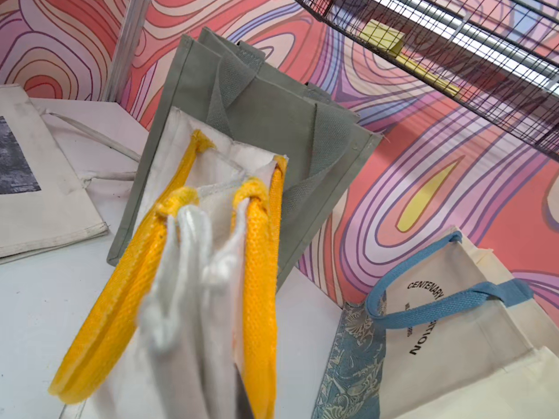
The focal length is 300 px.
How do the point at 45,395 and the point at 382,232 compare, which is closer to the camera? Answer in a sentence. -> In the depth comparison of the point at 45,395 and the point at 382,232, the closer one is the point at 45,395.
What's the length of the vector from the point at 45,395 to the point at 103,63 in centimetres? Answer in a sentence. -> Going straight from the point at 45,395 to the point at 103,63 covers 74.2 centimetres.
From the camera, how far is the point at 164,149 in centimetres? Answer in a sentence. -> The z-distance from the camera to the point at 164,149 is 33.3 centimetres.
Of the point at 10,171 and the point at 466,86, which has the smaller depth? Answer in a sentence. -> Between the point at 10,171 and the point at 466,86, the one that comes first in depth is the point at 10,171.
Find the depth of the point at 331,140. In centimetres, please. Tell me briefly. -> The camera depth at the point at 331,140 is 35.6 centimetres.
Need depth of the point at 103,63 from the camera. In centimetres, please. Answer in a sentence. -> From where the picture was taken, the point at 103,63 is about 71.4 centimetres away.
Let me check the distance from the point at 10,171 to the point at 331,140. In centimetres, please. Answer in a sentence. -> The estimated distance from the point at 331,140 to the point at 10,171 is 43.5 centimetres.
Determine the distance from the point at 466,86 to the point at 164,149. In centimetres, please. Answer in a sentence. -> As the crow flies, the point at 466,86 to the point at 164,149 is 48.5 centimetres.
